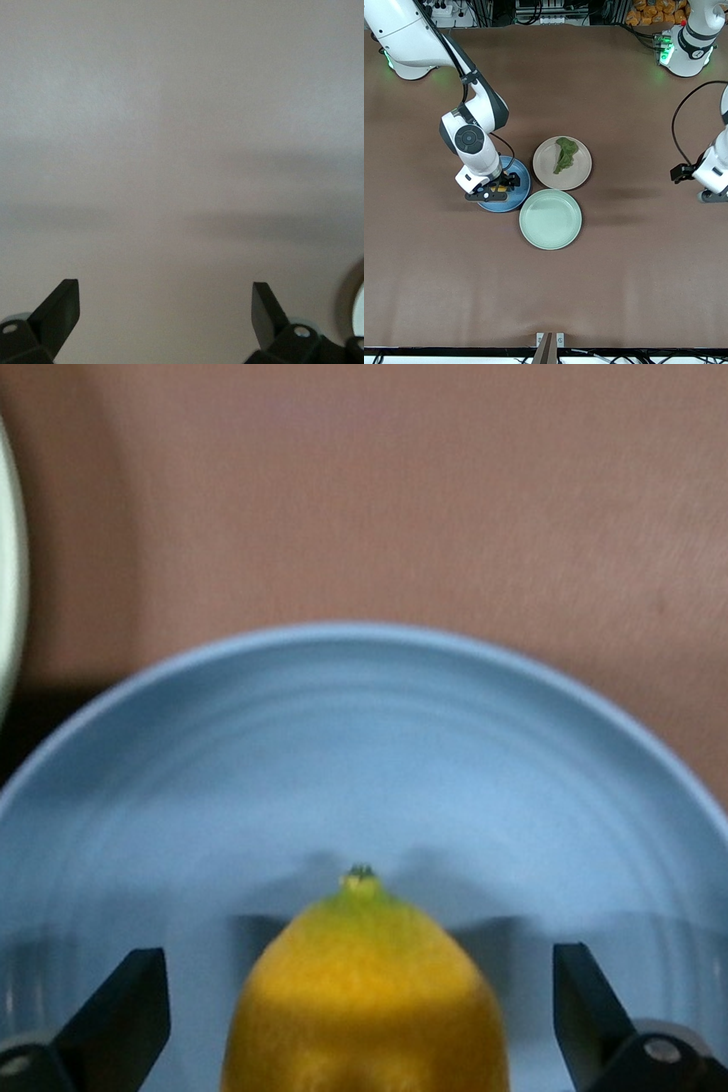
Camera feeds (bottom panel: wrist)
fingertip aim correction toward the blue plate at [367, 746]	right by 0.2 centimeters; up by 5.3 centimeters
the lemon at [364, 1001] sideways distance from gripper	right by 0.3 centimeters
